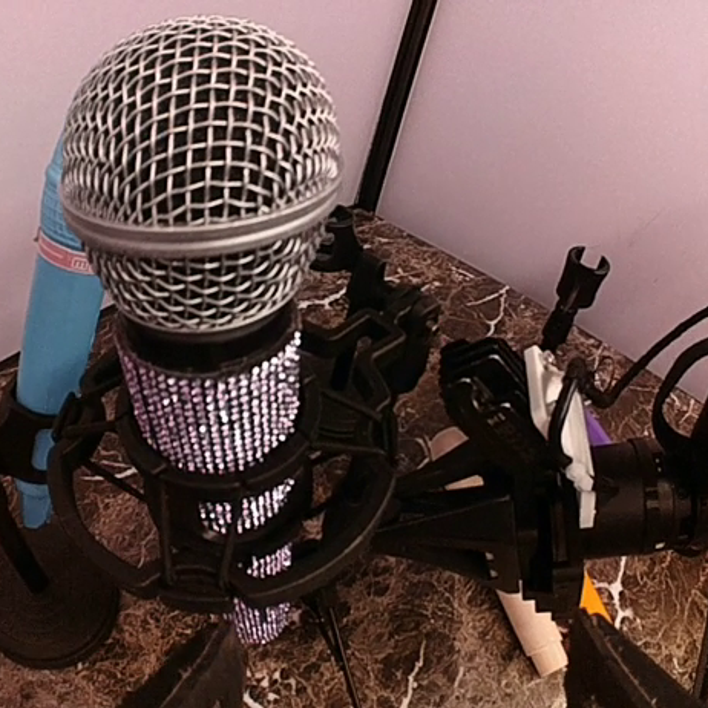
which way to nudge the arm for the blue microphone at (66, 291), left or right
left
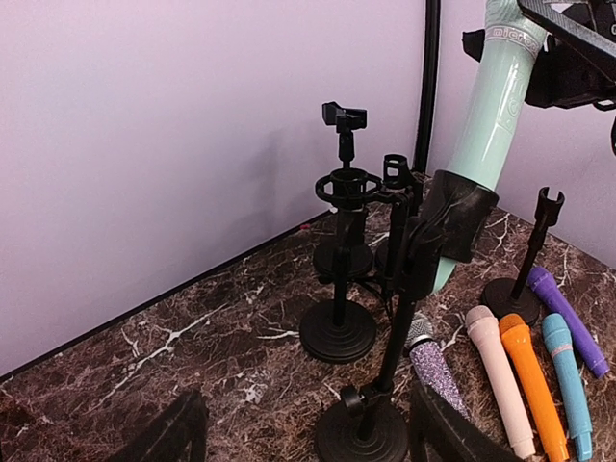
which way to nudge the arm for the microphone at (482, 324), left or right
right
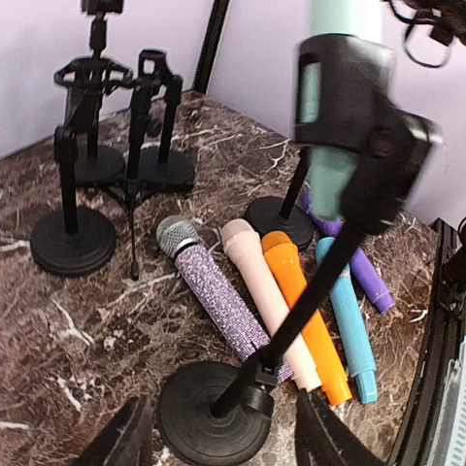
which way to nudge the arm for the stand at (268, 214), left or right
right
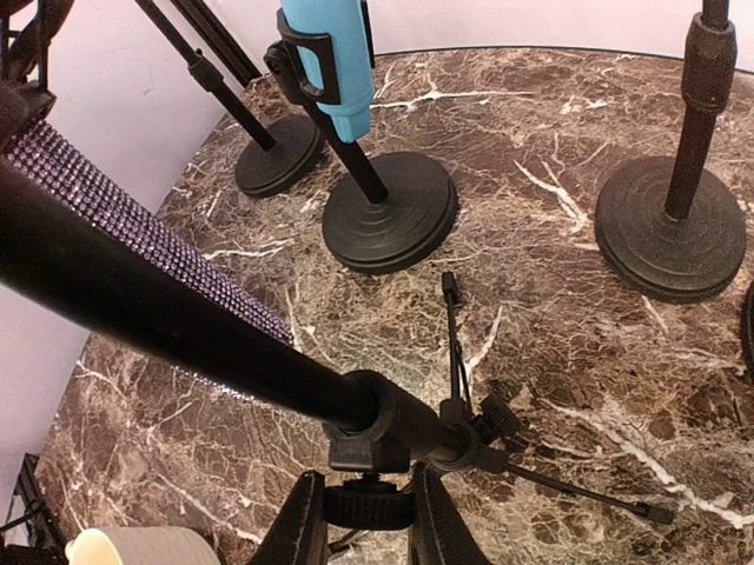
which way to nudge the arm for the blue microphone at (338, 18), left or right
left
